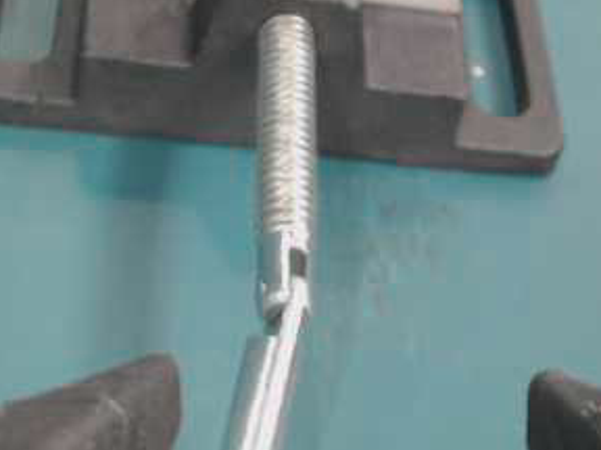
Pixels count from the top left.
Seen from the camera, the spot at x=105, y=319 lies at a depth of 31.3 centimeters.
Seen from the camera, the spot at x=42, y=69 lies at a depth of 34.8 centimeters.
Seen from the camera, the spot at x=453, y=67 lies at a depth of 35.1 centimeters.
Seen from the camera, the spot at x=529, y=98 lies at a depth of 37.8 centimeters.
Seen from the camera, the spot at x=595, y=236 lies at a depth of 35.8 centimeters.
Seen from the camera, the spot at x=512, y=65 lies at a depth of 39.6 centimeters.
